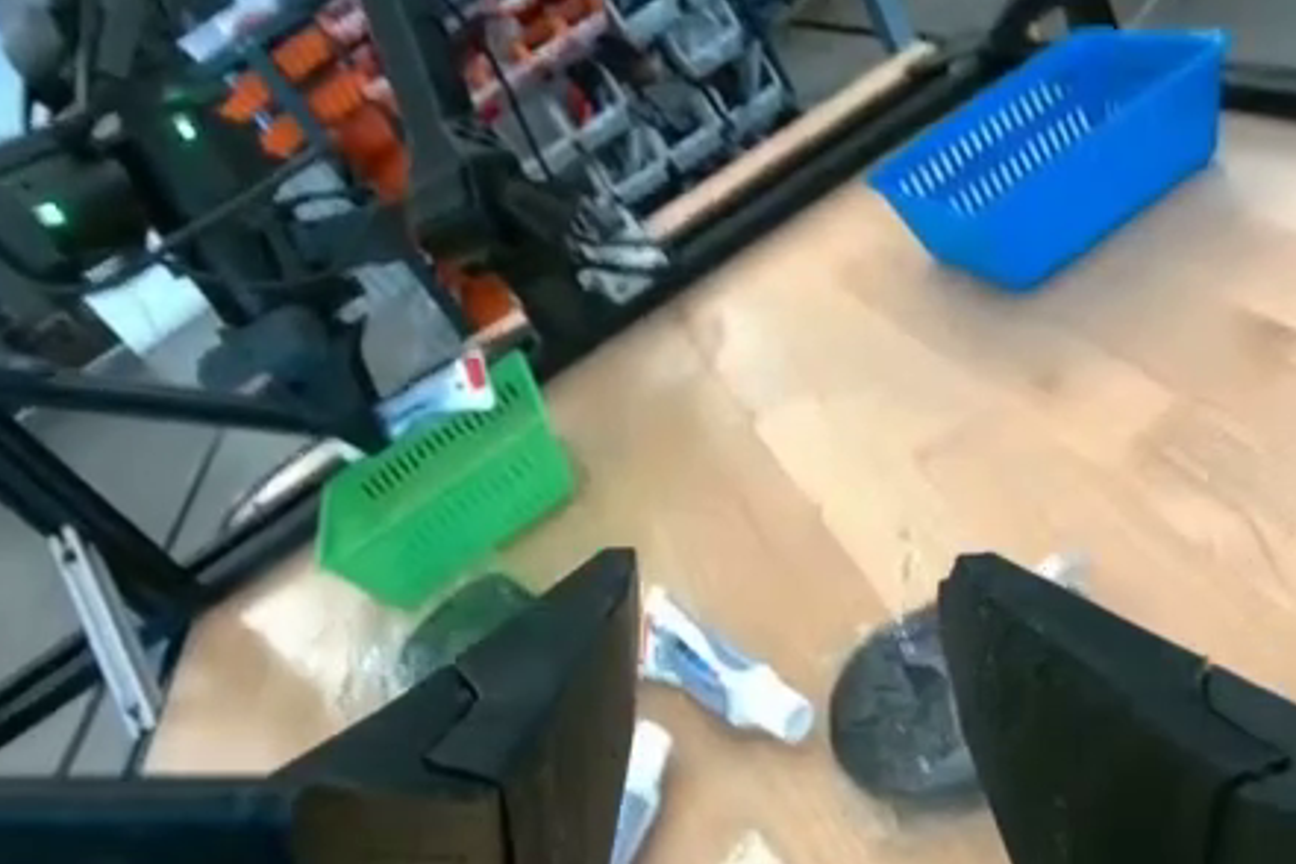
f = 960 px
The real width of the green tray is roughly 143 mm.
